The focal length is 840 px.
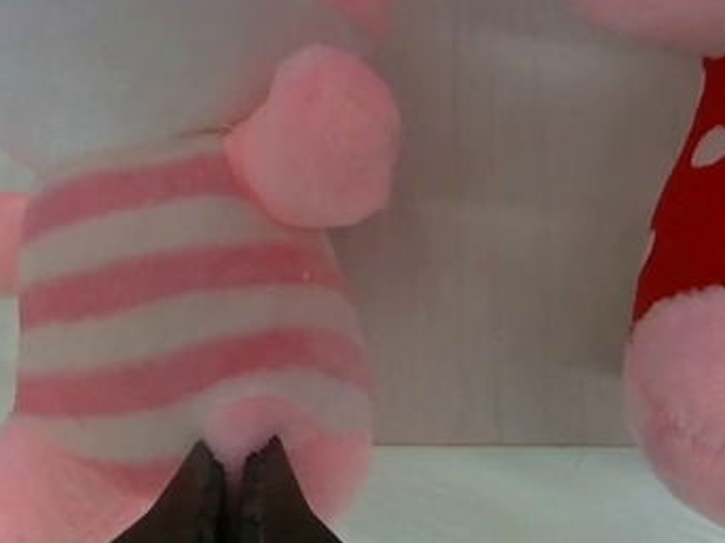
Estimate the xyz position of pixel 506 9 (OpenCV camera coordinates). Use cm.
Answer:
(3.5, -6.5, 21.9)

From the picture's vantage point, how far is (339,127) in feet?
0.493

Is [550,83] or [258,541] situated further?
[550,83]

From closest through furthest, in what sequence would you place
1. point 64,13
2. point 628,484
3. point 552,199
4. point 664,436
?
point 664,436 < point 64,13 < point 552,199 < point 628,484

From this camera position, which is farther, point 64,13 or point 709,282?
point 64,13

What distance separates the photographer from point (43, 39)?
153 mm

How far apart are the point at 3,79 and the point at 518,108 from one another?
0.392 ft

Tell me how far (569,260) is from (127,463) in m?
0.110

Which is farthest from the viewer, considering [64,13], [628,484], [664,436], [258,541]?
[628,484]

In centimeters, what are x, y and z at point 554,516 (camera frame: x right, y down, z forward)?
(5.6, 7.2, 24.7)

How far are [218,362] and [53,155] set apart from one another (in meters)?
0.056

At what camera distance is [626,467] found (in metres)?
0.246

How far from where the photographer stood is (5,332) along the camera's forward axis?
9.09 inches

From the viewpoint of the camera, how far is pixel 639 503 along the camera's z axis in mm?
243

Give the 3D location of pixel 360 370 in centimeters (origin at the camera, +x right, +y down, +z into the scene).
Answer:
(-0.1, 2.0, 16.5)

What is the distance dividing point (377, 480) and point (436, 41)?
0.431 feet

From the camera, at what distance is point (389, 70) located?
0.223m

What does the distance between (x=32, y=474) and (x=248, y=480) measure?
62mm

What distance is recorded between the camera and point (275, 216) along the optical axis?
0.518ft

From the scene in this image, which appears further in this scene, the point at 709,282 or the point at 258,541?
the point at 709,282

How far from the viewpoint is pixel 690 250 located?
136 mm

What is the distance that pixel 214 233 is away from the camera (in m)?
0.154

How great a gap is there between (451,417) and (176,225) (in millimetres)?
82
